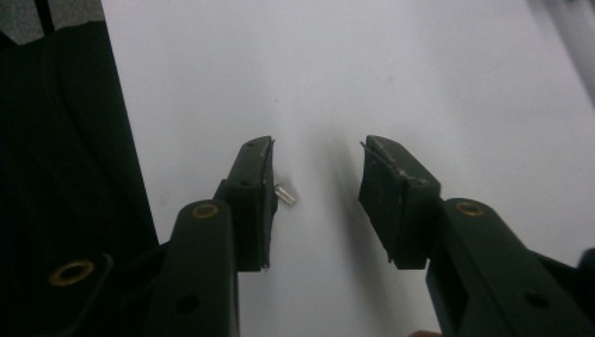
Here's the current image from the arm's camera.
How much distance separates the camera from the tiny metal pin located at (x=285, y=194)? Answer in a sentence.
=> The z-distance from the camera to the tiny metal pin located at (x=285, y=194) is 13.0 centimetres.
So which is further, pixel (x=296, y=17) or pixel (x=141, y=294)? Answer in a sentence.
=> Checking pixel (x=296, y=17) against pixel (x=141, y=294), the farther from the camera turns out to be pixel (x=296, y=17).
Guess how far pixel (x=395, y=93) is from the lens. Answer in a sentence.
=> The range from the camera to pixel (x=395, y=93) is 12.9 centimetres.
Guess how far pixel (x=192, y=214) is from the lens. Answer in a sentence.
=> The depth of pixel (x=192, y=214) is 7.2 centimetres.
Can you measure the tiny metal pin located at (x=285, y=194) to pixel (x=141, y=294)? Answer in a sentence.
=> The estimated distance from pixel (x=141, y=294) to the tiny metal pin located at (x=285, y=194) is 7.4 centimetres.
